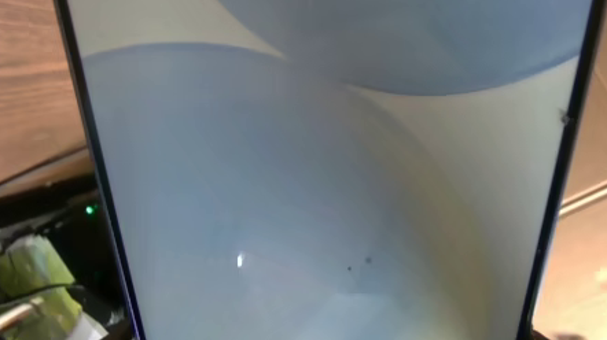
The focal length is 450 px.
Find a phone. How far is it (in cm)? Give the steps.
Location: (331, 88)
Endpoints: (100, 189), (560, 189)
Size in the image = 560 - 100 = 460 px
Real size ~ 7.5 cm
Depth = focal length * real size / size in the image = 450 * 7.5 / 460 = 7.3 cm
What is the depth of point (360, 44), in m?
0.065
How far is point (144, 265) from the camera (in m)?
0.079
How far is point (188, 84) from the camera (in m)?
0.066
